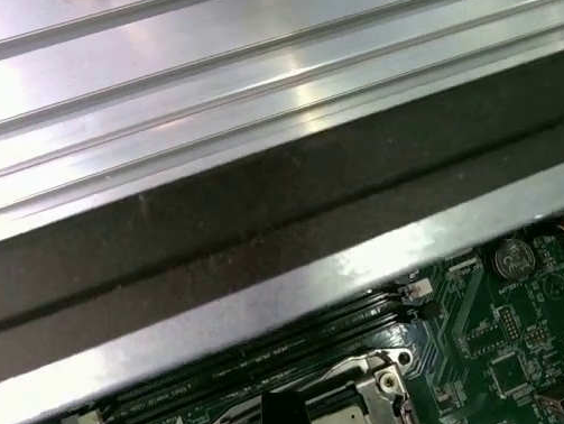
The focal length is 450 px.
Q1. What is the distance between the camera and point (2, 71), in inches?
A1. 8.5

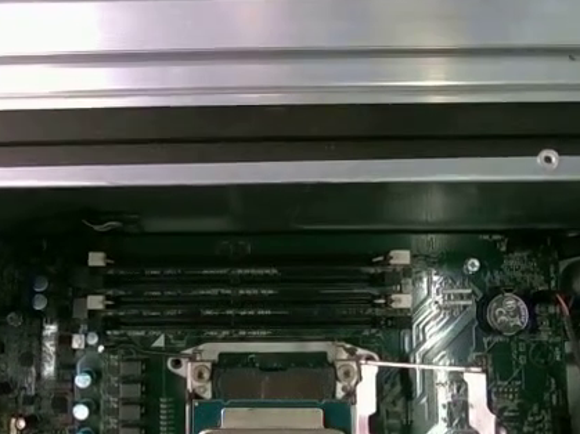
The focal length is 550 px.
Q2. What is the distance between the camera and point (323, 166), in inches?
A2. 5.1

